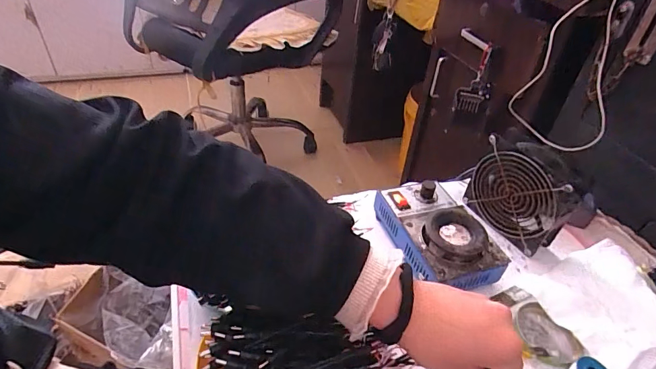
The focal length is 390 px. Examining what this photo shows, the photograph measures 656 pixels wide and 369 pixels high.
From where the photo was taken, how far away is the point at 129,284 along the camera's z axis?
2.431 feet

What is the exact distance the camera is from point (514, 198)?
494mm

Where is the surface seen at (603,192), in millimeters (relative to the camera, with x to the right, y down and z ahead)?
(402, 11, 577)

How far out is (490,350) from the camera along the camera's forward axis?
27.8 cm

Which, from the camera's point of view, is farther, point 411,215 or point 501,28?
point 501,28

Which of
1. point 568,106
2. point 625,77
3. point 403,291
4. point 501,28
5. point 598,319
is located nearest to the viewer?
point 403,291

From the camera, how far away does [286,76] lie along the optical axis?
1.637 m

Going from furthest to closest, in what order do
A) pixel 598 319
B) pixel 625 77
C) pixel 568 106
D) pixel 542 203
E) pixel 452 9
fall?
pixel 452 9, pixel 568 106, pixel 625 77, pixel 542 203, pixel 598 319

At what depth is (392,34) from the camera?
1140 mm

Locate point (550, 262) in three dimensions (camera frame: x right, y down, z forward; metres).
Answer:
(0.276, 0.097, 0.490)

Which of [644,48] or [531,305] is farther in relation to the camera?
[644,48]

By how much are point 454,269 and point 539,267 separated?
0.454 ft

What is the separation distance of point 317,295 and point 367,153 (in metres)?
1.241

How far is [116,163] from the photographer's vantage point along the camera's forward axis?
27.3 cm

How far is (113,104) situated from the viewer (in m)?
0.290

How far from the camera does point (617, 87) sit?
1.796ft

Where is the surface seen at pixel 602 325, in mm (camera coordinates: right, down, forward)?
(285, 146, 410)

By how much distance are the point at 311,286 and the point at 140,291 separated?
1.857ft

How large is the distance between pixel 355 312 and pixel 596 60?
53.1 centimetres

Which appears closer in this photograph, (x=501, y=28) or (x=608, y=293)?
(x=608, y=293)

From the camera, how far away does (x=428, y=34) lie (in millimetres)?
1034

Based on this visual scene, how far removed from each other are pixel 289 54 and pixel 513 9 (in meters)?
0.592

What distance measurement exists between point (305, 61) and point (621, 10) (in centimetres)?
75.3
